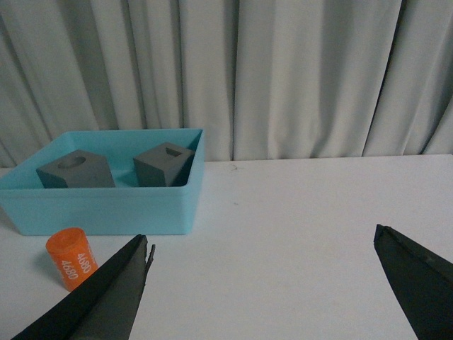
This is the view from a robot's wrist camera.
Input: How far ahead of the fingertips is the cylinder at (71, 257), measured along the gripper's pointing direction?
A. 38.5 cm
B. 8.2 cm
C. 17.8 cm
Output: C.
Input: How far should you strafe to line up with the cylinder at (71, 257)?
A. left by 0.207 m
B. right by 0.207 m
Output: A.
